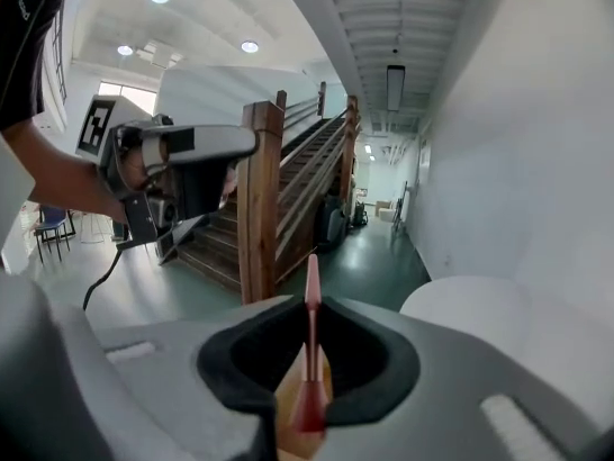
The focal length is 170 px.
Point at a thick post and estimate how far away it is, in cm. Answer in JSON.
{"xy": [259, 172], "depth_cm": 79.4}
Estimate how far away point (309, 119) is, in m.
4.42
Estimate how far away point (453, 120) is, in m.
1.38
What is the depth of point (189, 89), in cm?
152.1
